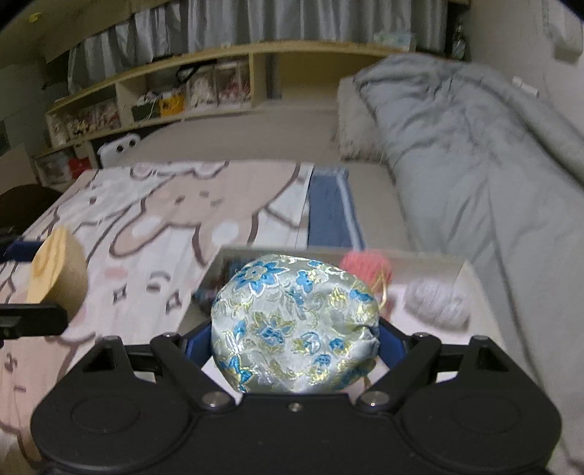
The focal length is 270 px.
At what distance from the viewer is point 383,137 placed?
579 millimetres

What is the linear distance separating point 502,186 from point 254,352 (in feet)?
1.303

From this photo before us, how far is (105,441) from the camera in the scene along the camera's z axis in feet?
0.111

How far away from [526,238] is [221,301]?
32.3 cm

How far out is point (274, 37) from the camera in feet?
3.333

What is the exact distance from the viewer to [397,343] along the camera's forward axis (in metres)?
0.102

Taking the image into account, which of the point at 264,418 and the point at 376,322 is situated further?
the point at 376,322

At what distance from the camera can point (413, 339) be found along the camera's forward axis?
0.095 metres

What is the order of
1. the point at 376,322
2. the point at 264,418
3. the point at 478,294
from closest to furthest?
the point at 264,418 < the point at 376,322 < the point at 478,294

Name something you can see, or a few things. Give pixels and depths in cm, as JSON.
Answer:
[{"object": "wooden shelf", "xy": [204, 84], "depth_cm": 102.2}, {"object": "grey pom-pom", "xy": [436, 303], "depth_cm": 26.6}, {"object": "grey duvet", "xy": [474, 164], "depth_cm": 39.1}, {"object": "cartoon-bear blanket", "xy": [164, 219], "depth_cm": 45.7}, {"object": "pink pom-pom", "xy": [365, 266], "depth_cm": 27.6}, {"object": "white tray", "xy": [431, 261], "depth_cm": 30.6}]

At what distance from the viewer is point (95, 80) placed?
1.097 m

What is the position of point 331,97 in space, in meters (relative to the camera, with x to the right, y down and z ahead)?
(0.162, -0.757, 1.155)

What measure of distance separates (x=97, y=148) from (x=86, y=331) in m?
1.420

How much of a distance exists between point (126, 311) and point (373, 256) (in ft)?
1.041

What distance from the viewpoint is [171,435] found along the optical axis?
1.61 inches

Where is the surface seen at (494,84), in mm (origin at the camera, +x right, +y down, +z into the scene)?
(524, -451, 477)

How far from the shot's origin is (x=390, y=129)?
0.553m

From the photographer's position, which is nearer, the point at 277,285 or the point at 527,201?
the point at 277,285
